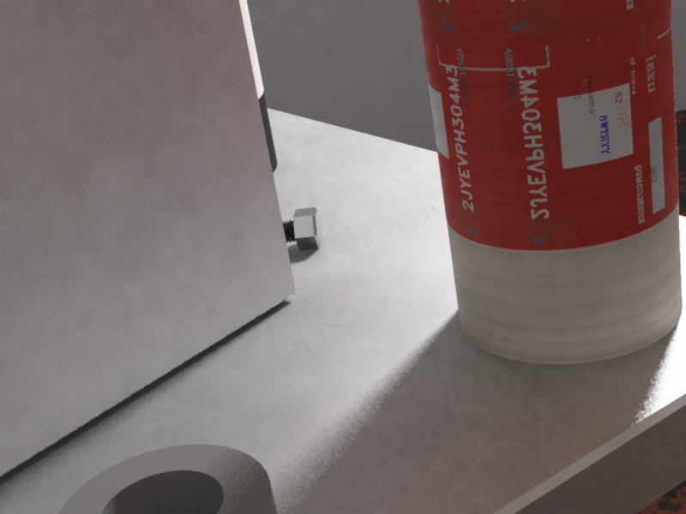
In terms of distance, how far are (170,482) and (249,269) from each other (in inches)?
4.79

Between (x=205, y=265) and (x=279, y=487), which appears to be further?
(x=205, y=265)

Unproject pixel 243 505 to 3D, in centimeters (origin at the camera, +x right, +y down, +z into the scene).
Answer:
(-2.5, 6.2, 27.3)

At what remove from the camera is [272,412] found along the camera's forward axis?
349 millimetres

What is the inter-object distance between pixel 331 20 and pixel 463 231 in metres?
2.674

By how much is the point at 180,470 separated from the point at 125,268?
0.294 ft

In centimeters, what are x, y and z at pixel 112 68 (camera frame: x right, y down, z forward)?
(-7.2, -5.9, 34.3)

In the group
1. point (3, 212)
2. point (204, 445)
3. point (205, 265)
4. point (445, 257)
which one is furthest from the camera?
point (445, 257)

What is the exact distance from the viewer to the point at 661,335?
353 millimetres

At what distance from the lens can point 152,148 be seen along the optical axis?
14.15 inches

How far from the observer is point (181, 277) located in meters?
0.378

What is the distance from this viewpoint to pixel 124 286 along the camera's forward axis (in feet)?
1.180

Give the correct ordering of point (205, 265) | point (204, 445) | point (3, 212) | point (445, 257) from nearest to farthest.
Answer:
point (204, 445)
point (3, 212)
point (205, 265)
point (445, 257)

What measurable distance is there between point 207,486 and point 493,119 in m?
0.133

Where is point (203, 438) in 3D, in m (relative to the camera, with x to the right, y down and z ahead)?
(-0.043, 0.057, 0.342)

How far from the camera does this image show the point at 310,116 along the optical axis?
9.904ft

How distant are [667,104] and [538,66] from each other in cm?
4.8

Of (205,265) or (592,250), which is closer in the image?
(592,250)

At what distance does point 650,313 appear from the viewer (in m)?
0.347

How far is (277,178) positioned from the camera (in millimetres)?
559

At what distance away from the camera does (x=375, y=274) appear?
1.421 feet

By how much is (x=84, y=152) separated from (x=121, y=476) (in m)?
0.104

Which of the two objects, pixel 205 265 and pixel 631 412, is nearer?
pixel 631 412
